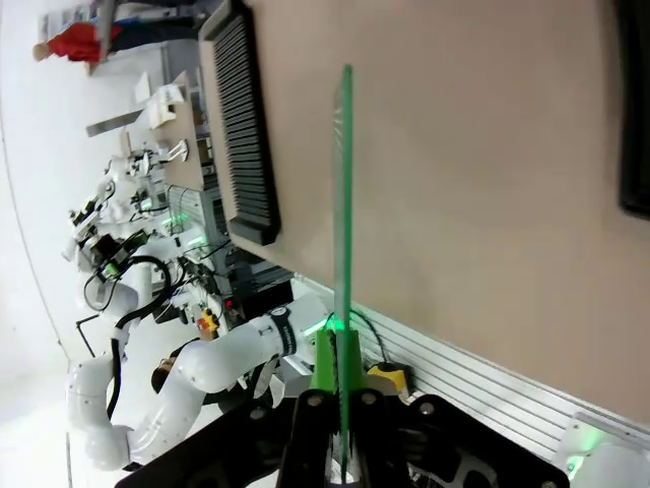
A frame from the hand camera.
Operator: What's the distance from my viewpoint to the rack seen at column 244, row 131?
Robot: Around 0.679 meters.
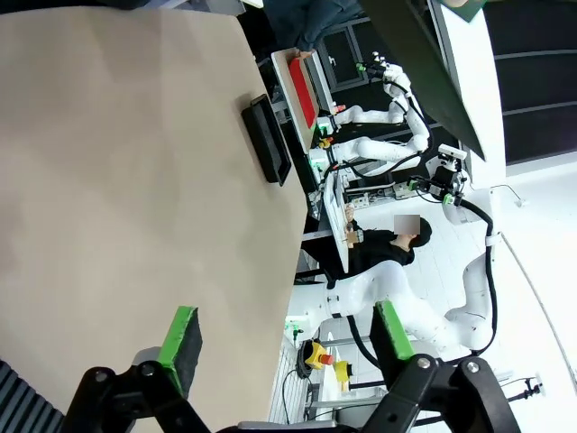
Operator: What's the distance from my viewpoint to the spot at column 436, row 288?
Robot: Around 3.161 meters.
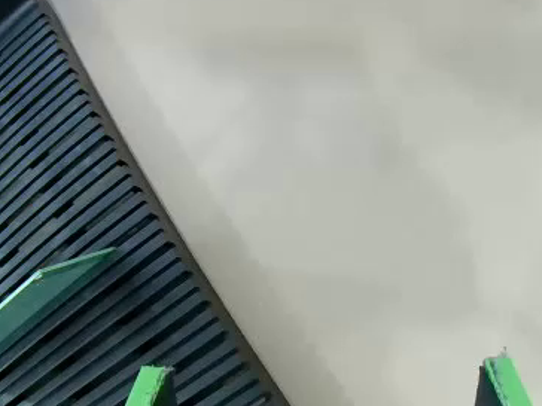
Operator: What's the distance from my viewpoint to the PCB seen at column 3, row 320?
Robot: Around 0.229 meters.
